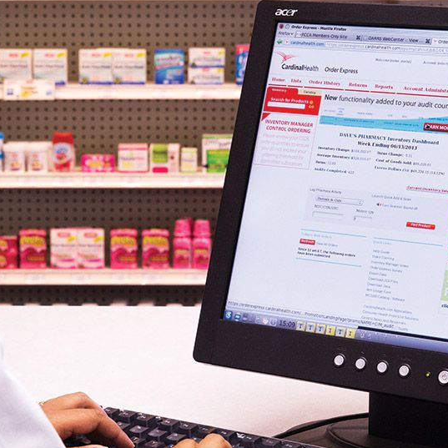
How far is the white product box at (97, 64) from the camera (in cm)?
388.9
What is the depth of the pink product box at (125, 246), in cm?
400.4
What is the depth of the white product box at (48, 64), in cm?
388.1
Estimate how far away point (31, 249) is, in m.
4.039
